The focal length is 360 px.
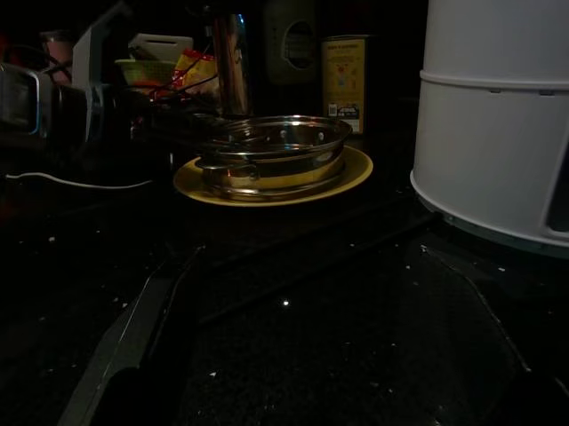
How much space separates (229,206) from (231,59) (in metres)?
0.285

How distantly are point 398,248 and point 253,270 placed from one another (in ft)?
0.358

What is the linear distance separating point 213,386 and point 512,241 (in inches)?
8.65

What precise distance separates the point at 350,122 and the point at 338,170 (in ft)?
0.783

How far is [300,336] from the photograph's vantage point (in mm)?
193

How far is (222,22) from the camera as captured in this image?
0.500 m

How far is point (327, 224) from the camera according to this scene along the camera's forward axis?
30.8 cm

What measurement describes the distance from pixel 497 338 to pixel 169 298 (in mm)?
70

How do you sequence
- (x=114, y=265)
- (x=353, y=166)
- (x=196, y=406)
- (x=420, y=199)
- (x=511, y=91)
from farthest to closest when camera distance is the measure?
(x=353, y=166) > (x=420, y=199) > (x=114, y=265) > (x=511, y=91) > (x=196, y=406)

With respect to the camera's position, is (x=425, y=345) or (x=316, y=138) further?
(x=316, y=138)

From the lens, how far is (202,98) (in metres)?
0.813

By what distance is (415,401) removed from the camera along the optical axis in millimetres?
155

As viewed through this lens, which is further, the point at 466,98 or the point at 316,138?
the point at 316,138

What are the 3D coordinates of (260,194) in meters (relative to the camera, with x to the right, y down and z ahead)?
(-0.021, -0.011, 0.335)

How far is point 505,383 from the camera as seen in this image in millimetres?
69

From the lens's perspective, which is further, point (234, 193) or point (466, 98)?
point (234, 193)

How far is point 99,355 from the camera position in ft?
0.220

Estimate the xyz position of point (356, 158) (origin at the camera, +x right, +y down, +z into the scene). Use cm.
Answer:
(8.3, -5.5, 40.9)

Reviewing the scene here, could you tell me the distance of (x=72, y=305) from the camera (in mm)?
231

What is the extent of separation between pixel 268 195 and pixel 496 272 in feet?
0.630

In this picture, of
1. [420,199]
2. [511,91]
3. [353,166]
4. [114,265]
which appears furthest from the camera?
[353,166]

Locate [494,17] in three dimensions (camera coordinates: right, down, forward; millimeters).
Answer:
(131, -117, 221)

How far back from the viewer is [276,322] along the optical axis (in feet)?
0.669
